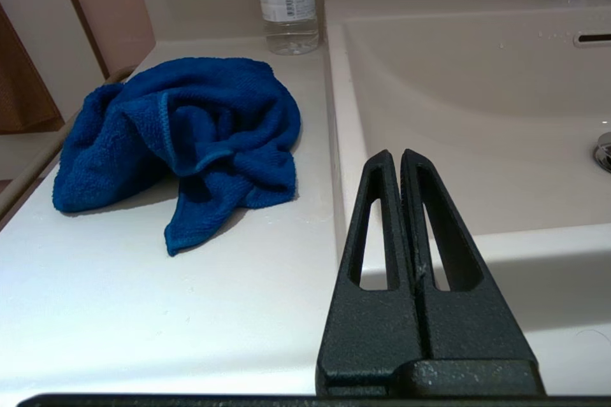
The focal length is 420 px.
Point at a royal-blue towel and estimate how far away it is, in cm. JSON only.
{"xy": [178, 139], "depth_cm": 24.3}
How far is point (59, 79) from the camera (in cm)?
53.0
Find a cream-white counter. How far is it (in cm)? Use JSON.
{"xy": [111, 304], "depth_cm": 21.1}
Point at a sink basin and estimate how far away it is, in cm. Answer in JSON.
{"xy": [499, 95], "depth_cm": 47.3}
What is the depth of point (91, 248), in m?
0.241
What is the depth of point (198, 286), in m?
0.218
